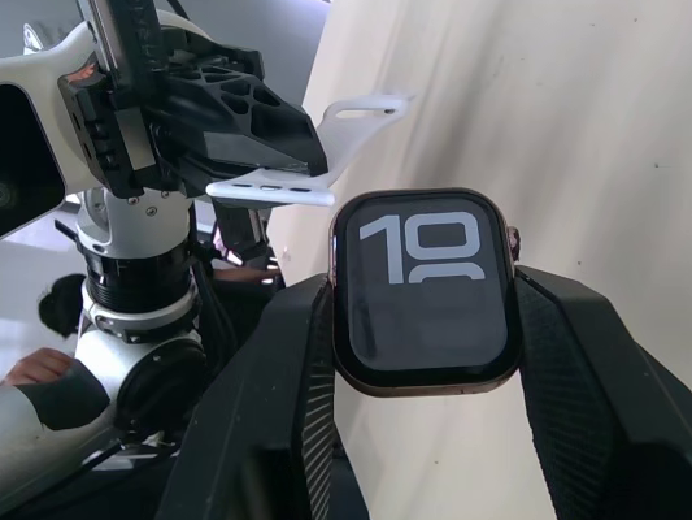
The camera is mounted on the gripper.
- Find which of pixel (334, 367) and the white strap near (273, 190) lies farther from the camera.
- the white strap near (273, 190)
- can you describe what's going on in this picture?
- a smartwatch with no band on it is gripped between two black jaws above a pale tabletop. on the left, a white and black robot arm holds a white strap close to the watch. part of a person with dark hair can be seen in the background.
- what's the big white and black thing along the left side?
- a robot arm
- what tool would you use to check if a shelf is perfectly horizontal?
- a spirit level
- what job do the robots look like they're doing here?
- putting a strap on a watch, or taking it off
- Could you estimate how far pixel (70, 87) is from the camera? Give it in centimeters.
- roughly 15.6 centimetres
